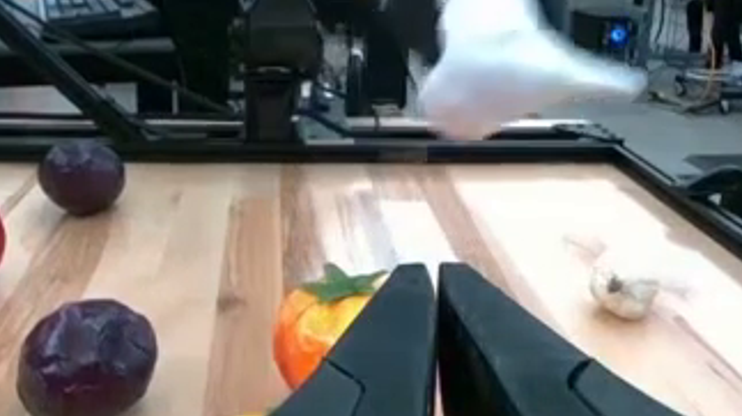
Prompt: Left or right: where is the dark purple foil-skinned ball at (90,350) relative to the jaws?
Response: left

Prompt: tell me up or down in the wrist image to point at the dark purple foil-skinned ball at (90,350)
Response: down

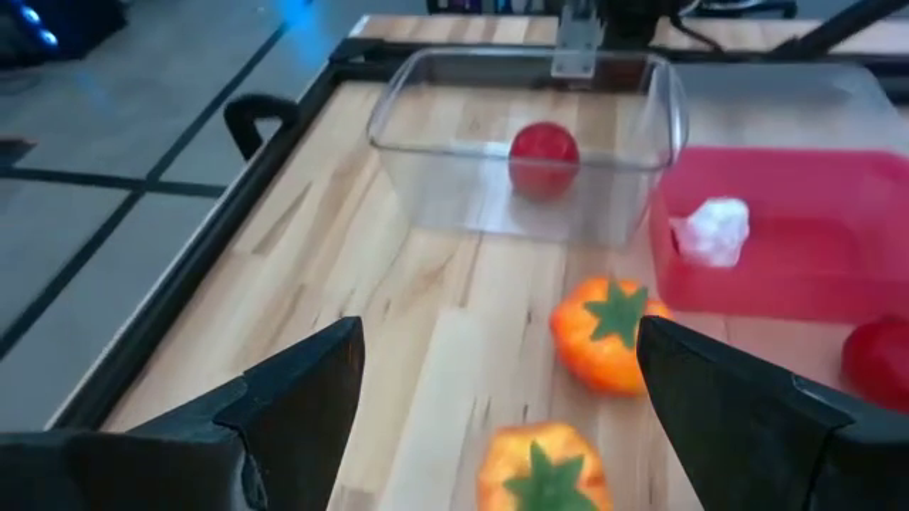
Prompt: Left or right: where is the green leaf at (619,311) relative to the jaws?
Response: right

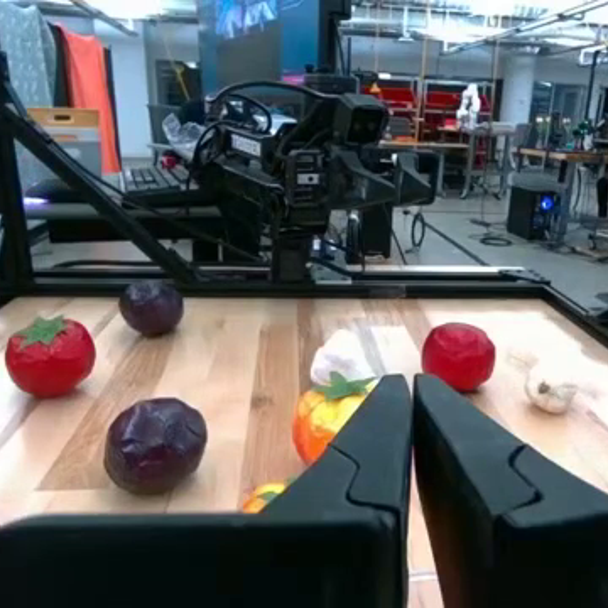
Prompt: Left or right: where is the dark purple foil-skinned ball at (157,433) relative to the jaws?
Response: left

